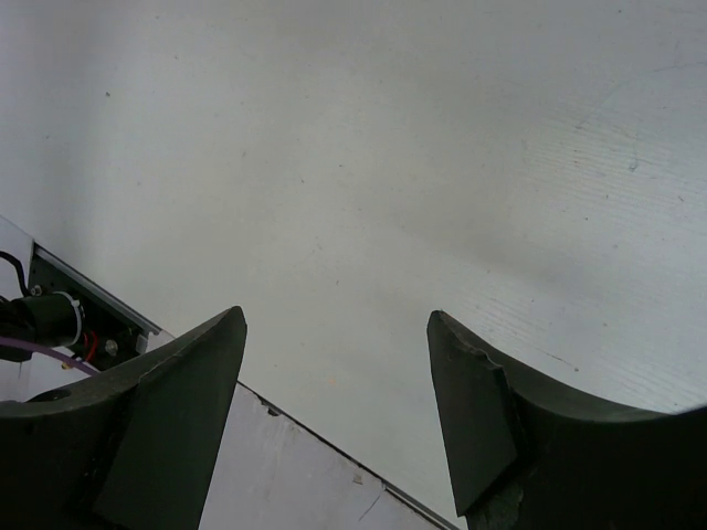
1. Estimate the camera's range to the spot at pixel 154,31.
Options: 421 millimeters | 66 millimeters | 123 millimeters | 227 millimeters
421 millimeters
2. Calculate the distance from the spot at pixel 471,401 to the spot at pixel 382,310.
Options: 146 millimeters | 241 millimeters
241 millimeters
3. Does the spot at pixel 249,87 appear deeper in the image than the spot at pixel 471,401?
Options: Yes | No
Yes
